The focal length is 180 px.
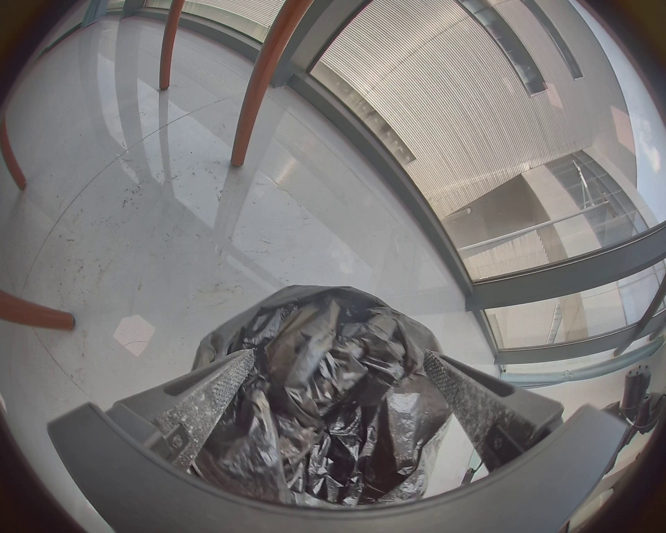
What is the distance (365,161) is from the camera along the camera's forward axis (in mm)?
617

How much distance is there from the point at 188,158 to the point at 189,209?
119mm

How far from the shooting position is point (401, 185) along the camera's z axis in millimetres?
658

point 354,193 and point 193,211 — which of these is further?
point 354,193

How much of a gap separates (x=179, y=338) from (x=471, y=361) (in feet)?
4.532

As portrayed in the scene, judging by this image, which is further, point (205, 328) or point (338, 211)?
point (338, 211)

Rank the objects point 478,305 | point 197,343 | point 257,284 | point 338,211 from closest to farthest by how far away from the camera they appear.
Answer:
point 197,343 → point 257,284 → point 338,211 → point 478,305

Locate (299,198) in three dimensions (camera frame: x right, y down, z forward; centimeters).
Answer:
(-8.2, -16.7, 41.8)

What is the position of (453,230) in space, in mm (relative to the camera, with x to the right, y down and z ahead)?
(586, -176, 771)

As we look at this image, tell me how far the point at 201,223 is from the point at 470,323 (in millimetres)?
1364

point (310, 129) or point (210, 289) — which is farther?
point (310, 129)

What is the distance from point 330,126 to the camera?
562 millimetres

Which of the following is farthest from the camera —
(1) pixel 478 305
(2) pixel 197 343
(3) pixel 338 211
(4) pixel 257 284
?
(1) pixel 478 305

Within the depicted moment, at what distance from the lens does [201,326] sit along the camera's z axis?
237mm

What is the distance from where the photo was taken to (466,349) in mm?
850

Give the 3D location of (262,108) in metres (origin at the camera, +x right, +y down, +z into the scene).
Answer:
(-0.211, -0.474, 0.408)

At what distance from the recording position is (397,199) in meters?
0.695

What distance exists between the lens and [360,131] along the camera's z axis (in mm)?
544

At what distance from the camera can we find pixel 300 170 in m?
0.442

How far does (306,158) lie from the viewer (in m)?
0.467

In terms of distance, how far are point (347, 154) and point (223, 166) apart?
42.6 cm

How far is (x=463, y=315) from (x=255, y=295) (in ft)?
3.605
